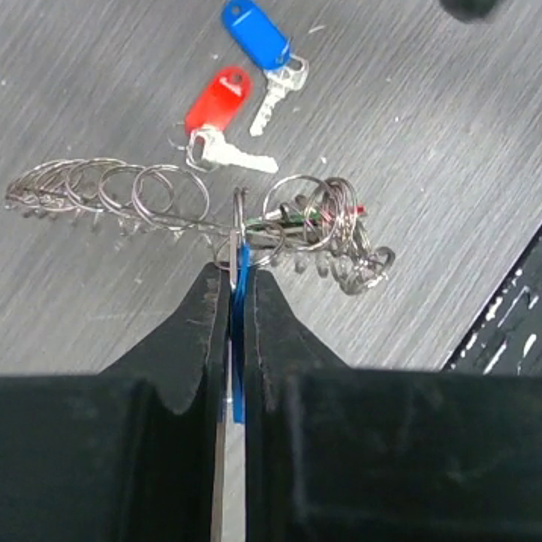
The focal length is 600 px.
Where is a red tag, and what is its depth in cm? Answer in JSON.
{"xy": [218, 103], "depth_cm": 34.1}
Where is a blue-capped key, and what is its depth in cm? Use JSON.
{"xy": [246, 20], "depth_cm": 34.2}
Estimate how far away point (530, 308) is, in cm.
35.1
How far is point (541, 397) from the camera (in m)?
0.034
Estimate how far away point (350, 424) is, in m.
0.033
